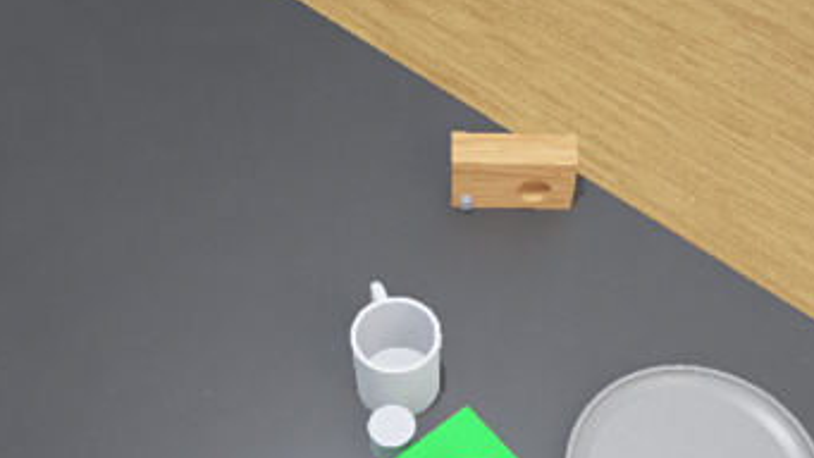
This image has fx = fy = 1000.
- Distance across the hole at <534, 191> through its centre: 3.3 centimeters
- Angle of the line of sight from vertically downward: 39°
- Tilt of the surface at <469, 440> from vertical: 90°
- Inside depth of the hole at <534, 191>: 1.1 centimeters
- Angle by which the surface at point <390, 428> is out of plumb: 90°
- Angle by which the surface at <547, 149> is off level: 0°
